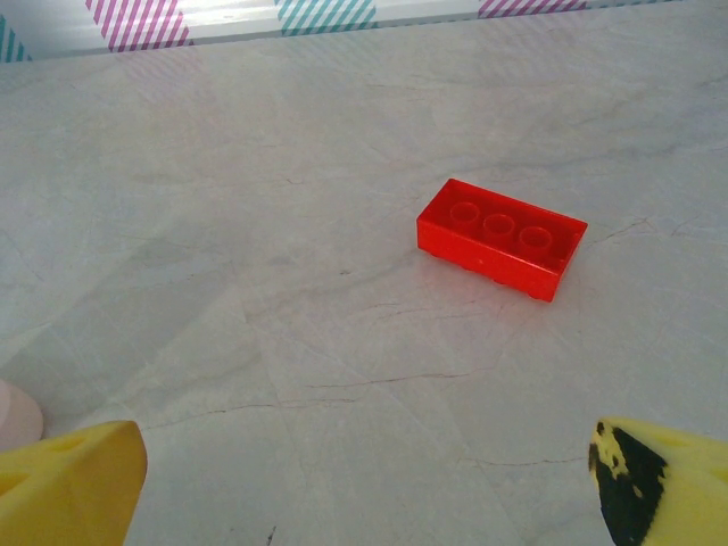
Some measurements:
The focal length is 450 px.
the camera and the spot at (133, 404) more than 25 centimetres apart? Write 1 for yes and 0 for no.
0

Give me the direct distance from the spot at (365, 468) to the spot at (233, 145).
around 22.0 centimetres

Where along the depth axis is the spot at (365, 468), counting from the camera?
around 15.7 centimetres

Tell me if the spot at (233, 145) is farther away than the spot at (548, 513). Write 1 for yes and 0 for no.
1

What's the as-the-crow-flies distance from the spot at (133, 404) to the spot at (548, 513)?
around 16.1 centimetres

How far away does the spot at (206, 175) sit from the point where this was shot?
around 27.4 centimetres

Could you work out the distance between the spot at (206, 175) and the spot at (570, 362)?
around 22.4 centimetres

